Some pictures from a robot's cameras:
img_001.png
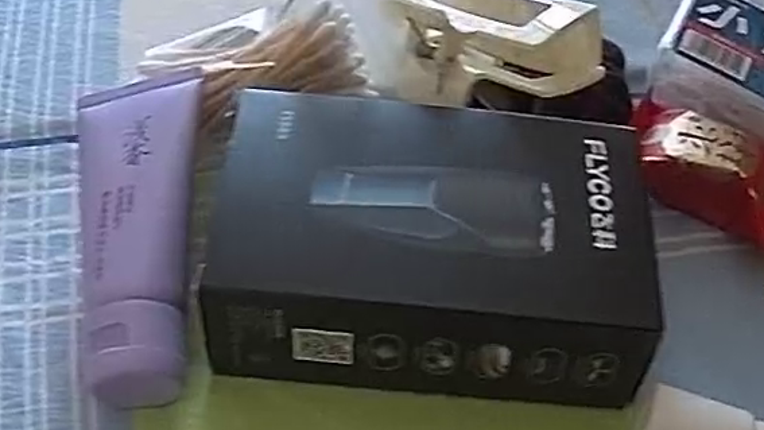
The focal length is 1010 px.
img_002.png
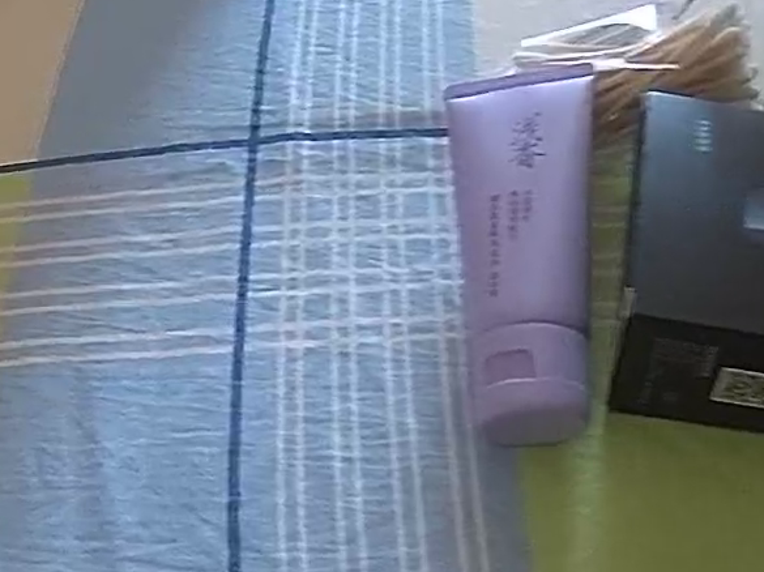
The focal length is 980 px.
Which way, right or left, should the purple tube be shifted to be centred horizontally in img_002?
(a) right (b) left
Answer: b
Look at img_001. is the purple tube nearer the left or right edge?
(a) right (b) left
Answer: b
